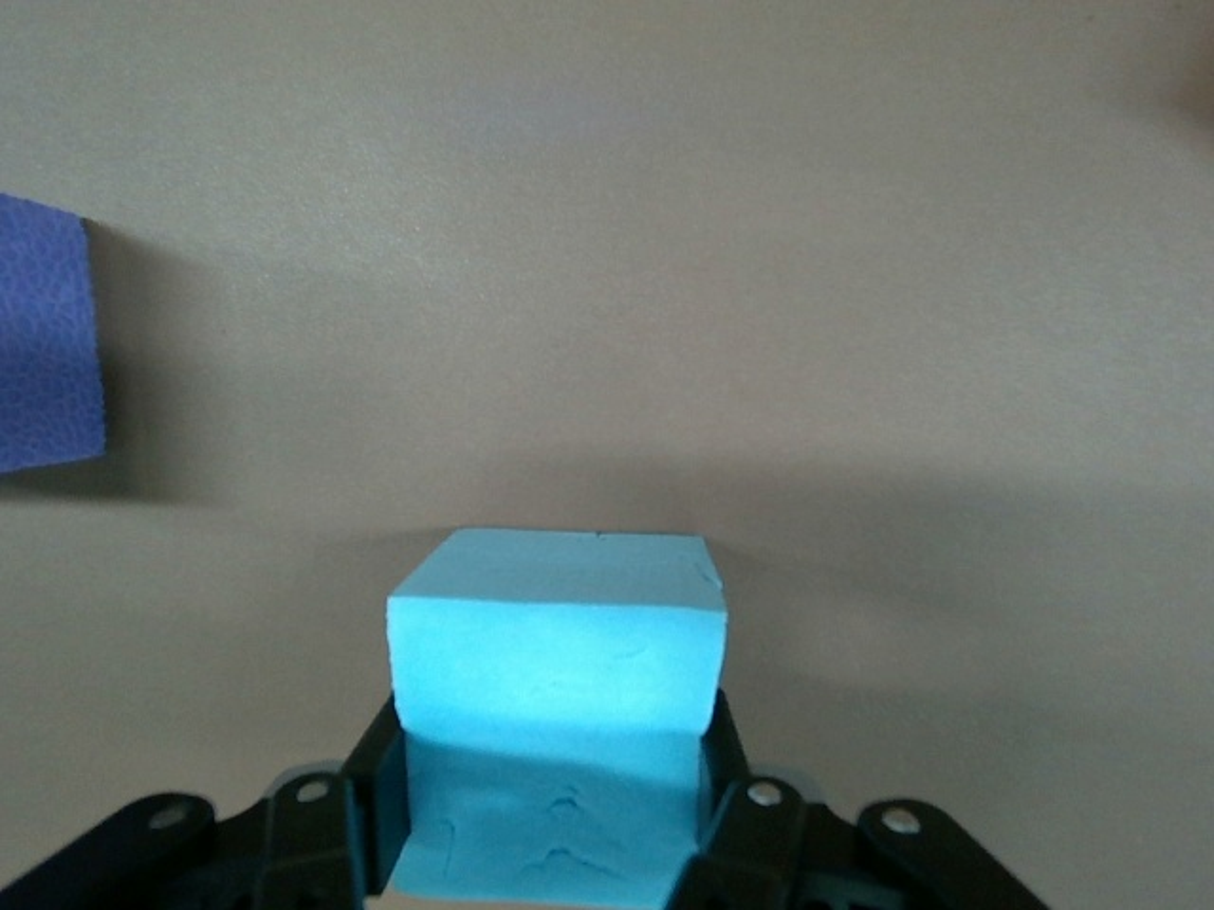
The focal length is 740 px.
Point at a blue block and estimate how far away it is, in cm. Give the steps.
Pixel: (52, 418)
Endpoints: (52, 209), (52, 463)
Apparent size = 463 - 209 = 254 px
Physical size ≈ 5.9 cm
Distance = focal length × physical size / apparent size = 740 × 5.9 / 254 = 17.2 cm
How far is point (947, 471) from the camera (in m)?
0.185
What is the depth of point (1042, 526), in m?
0.187
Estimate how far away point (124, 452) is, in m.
0.190
